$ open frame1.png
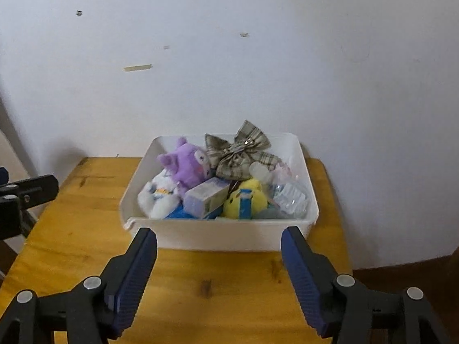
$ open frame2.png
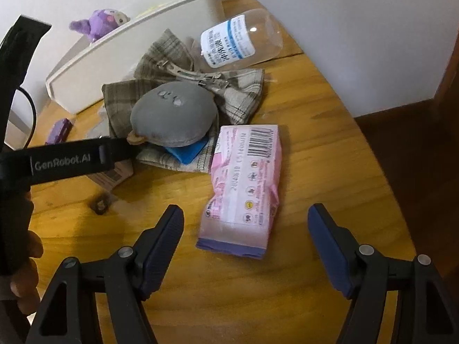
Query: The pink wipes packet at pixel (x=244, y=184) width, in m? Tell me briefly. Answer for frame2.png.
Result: About 0.043 m across.
